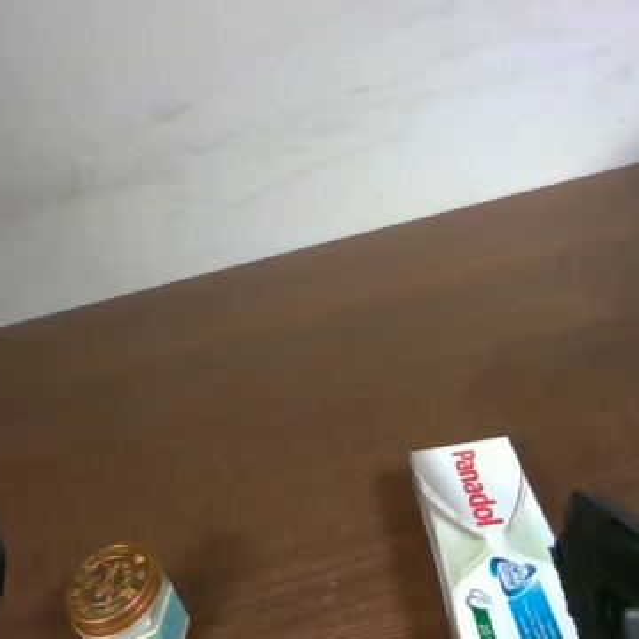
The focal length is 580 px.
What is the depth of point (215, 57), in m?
0.542
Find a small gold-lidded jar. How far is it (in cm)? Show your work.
Position in the image: (125, 604)
Endpoints: (68, 591), (173, 591)
Span in the image = 173 - 68 = 105 px
True span ≈ 4.4 cm
Depth = focal length * true span / span in the image = 580 * 4.4 / 105 = 24.3 cm
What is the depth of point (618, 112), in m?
0.597
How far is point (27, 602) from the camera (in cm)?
30.9
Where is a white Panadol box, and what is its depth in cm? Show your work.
Position in the image: (487, 524)
Endpoints: (436, 560), (549, 531)
Span in the image = sqrt((549 - 436)^2 + (560 - 531)^2) = 117 px
True span ≈ 4.9 cm
Depth = focal length * true span / span in the image = 580 * 4.9 / 117 = 24.3 cm
